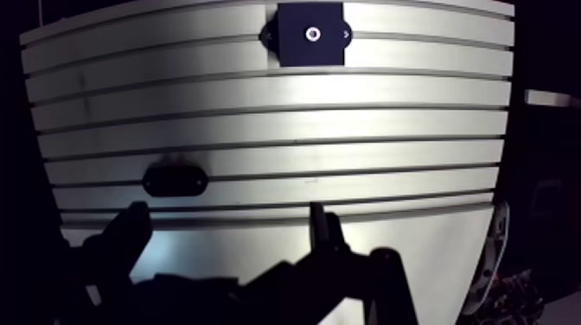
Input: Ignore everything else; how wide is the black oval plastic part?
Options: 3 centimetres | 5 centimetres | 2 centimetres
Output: 5 centimetres
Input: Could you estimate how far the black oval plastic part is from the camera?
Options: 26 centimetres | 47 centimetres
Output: 47 centimetres
